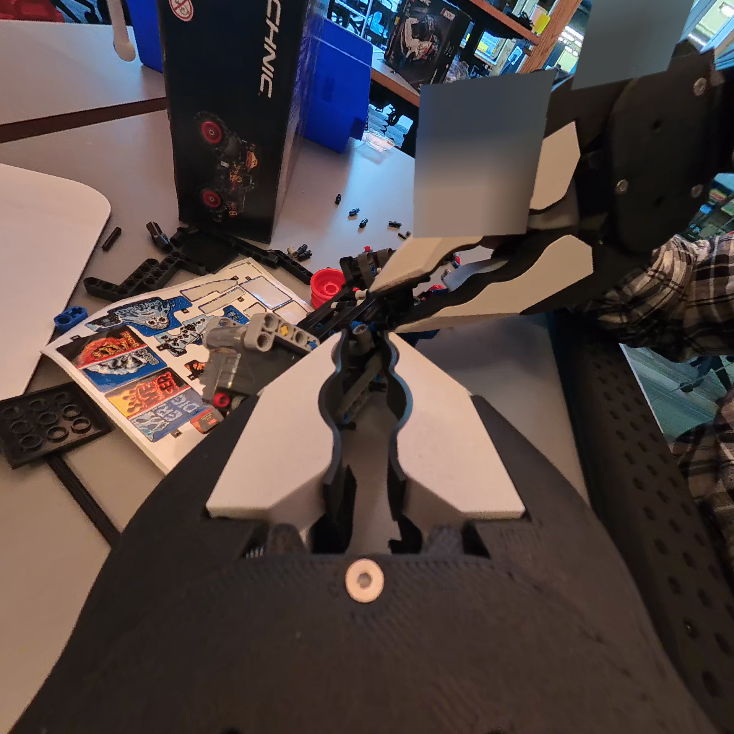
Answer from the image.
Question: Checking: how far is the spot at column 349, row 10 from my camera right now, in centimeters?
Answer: 402.7 cm

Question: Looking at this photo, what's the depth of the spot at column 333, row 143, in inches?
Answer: 17.3 in

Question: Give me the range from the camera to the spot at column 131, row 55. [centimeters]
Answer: 16.6 cm

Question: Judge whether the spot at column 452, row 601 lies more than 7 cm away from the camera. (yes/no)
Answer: no

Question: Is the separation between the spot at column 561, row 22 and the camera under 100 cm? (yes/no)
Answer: no

